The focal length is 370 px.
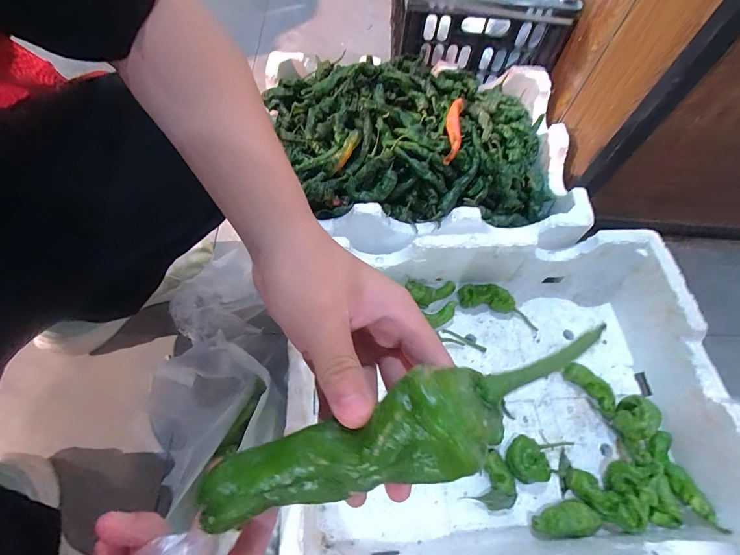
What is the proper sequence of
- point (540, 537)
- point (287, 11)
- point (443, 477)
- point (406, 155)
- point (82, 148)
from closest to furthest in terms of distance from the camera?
point (443, 477), point (82, 148), point (540, 537), point (406, 155), point (287, 11)

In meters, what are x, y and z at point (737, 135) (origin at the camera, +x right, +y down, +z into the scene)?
(0.568, -0.219, 0.568)

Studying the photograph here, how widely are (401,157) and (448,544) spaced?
0.584m

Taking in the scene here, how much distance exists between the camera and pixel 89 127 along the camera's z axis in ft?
1.176

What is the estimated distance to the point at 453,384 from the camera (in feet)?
0.483

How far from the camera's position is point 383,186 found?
2.007 feet

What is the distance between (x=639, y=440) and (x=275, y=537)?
1.720 feet

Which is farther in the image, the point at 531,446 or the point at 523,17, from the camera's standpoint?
the point at 523,17

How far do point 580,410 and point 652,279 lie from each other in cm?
23.9

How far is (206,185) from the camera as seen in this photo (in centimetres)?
27.1

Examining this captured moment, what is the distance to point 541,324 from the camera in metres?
0.672

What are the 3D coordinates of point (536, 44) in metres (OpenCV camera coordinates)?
(0.336, -0.471, 0.744)

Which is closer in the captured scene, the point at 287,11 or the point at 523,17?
the point at 523,17

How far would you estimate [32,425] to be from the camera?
563mm

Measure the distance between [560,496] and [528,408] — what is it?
0.407ft

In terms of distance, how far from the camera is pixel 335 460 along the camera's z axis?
0.159 m

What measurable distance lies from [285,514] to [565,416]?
17.75 inches

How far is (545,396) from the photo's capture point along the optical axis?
602 millimetres

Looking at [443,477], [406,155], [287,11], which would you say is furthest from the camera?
[287,11]

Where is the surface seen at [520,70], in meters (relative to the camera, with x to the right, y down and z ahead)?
(0.309, -0.423, 0.754)

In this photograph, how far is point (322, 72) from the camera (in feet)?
2.457

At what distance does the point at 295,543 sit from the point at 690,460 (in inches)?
22.02

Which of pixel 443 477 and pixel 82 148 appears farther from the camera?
pixel 82 148
